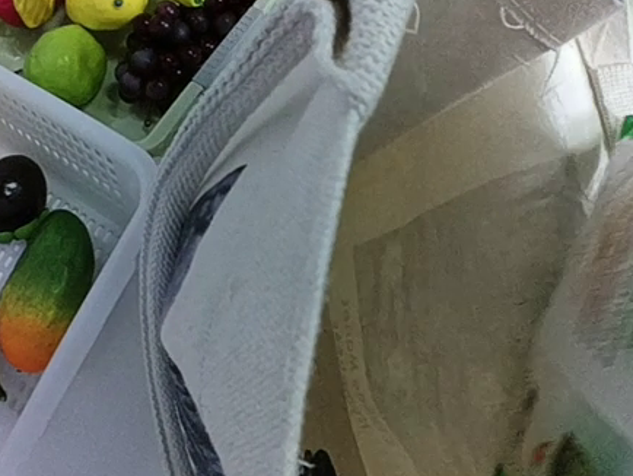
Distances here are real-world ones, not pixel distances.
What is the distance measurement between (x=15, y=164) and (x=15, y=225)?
0.05 m

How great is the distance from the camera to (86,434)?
33.9 cm

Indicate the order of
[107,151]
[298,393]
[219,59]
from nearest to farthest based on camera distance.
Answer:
[298,393] < [107,151] < [219,59]

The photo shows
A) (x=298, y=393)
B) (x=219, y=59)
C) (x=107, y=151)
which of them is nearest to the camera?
(x=298, y=393)

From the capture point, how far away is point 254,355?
0.07 metres

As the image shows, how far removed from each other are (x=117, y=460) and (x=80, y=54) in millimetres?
323

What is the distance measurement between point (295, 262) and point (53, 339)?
0.31m

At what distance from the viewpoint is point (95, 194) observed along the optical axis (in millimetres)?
360

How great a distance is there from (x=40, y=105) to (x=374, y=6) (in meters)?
0.30

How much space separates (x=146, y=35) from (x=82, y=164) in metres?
0.12

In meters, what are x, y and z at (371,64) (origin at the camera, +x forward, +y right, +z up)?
(0.066, 0.008, 0.024)

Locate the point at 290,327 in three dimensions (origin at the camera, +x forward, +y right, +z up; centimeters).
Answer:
(6.5, -0.3, -1.2)

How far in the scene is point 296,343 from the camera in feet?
0.21

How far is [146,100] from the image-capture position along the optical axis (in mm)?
375

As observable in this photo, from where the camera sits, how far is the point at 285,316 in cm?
6.6

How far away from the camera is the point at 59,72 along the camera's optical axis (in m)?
0.34

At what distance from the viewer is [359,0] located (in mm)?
68

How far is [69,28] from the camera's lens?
1.149 feet

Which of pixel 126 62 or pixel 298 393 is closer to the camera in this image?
pixel 298 393

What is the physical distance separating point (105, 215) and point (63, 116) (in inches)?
4.03

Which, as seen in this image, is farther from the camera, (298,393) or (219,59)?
(219,59)

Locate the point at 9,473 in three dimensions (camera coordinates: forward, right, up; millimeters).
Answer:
(236, -182, -144)
